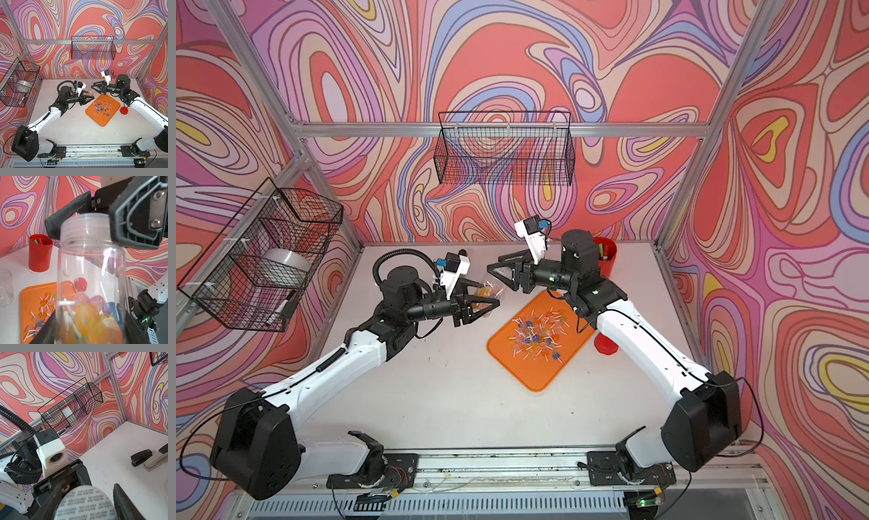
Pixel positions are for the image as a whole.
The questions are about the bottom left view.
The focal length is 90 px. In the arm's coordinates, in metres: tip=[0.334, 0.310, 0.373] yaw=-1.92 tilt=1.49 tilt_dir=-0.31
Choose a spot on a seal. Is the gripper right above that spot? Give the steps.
Seal: pixel (84, 503)
Going straight down, the gripper lands at: (89, 489)
Gap right in the image ≈ -0.001 m
Gap up in the image ≈ -0.014 m
Image right, in the arm's axes = (cos(yaw), sin(yaw)) = (cos(-1.92), sin(-1.92)) = (-0.342, -0.940)
Image up, in the arm's axes = (-sin(yaw), cos(yaw)) = (0.940, -0.342)
Move = gap right × image right + gap up × image up = -0.001 × (-0.342, -0.940) + (-0.014) × (0.940, -0.342) = (-0.013, 0.006) m
Target = tip + move = (0.334, 0.310) + (-0.013, 0.006) = (0.321, 0.316) m
Distance to move = √((-0.013)² + 0.006²) = 0.014 m
Lined up (within 0.02 m)? 0.014 < 0.02, so yes
